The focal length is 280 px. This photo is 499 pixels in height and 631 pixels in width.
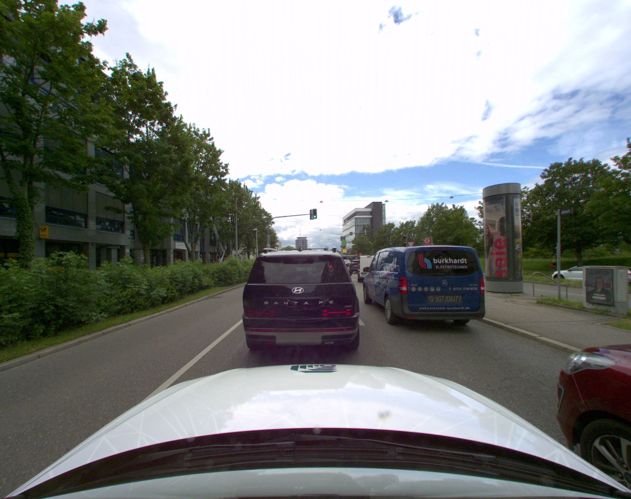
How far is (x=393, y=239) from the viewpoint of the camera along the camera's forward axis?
59958mm

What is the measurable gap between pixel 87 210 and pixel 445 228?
4354cm

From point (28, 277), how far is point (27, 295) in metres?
0.39

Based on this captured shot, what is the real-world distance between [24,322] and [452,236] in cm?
4481

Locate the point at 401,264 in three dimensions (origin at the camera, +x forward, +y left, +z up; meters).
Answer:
(5.97, -1.83, -0.32)

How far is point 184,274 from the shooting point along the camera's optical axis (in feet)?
39.7

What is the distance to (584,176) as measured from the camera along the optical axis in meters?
31.0

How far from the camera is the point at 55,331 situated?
595 cm

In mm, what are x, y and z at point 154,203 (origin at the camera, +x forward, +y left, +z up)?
(20310, 11803, 3324)

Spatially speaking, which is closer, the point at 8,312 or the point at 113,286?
the point at 8,312

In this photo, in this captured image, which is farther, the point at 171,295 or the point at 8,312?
the point at 171,295

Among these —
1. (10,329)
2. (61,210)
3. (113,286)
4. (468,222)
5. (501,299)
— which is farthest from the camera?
(468,222)

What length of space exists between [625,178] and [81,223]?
39980 mm

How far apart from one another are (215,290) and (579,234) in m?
37.2

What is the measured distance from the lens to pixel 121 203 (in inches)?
783

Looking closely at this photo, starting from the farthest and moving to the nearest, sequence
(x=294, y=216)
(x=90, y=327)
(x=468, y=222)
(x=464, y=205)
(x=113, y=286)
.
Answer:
(x=464, y=205) → (x=468, y=222) → (x=294, y=216) → (x=113, y=286) → (x=90, y=327)

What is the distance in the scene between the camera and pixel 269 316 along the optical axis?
151 inches

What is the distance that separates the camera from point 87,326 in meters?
6.72

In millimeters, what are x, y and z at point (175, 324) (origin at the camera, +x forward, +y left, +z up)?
(7170, 3689, -1939)

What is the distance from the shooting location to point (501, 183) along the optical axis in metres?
12.6

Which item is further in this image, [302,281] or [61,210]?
[61,210]

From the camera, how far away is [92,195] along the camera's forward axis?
1964cm

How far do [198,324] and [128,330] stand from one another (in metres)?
1.63
